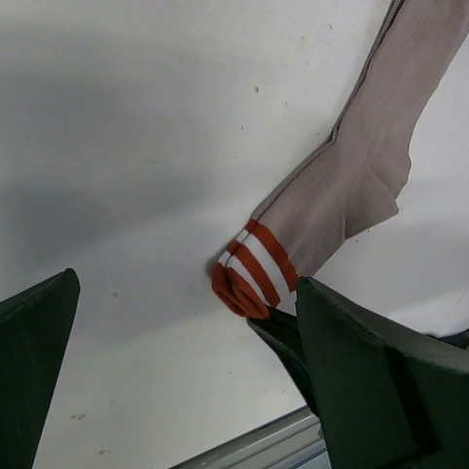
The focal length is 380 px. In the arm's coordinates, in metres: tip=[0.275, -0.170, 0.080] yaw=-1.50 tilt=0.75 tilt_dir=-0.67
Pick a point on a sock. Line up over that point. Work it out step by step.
Sock: at (342, 191)
Spot straight below the gripper: (120, 230)
Offset right in the picture ≈ 0.175 m
Offset up in the picture ≈ 0.003 m
Picture right, in the arm's axes = (cos(yaw), sin(yaw)) = (cos(-1.50), sin(-1.50)) = (0.071, -0.997)
Picture up, in the arm's axes = (-sin(yaw), cos(yaw)) = (0.997, 0.071)
Move = offset right * picture right + offset up * picture up = 0.175 * (0.071, -0.997) + 0.003 * (0.997, 0.071) = (0.015, -0.174) m
Target = tip + move = (0.275, -0.170) + (0.015, -0.174) = (0.290, -0.344) m
Length of the move = sqrt(0.015^2 + (-0.174)^2) = 0.175 m
Lined up already (within 0.02 m)? 0.175 >= 0.02, so no
